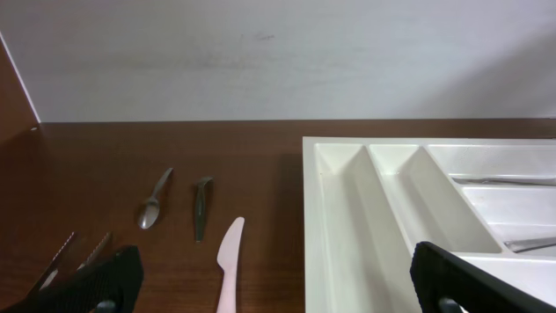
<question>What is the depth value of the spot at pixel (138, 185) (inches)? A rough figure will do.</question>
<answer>About 16 inches</answer>
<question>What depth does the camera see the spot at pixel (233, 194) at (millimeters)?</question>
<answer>About 398 millimeters</answer>
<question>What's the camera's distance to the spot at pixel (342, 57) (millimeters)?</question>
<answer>About 555 millimeters</answer>
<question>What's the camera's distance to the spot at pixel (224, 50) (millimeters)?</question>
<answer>About 551 millimeters</answer>
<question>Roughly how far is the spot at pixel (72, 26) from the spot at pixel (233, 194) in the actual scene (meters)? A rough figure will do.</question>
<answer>About 0.46 meters</answer>
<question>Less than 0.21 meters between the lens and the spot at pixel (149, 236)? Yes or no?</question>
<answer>No</answer>
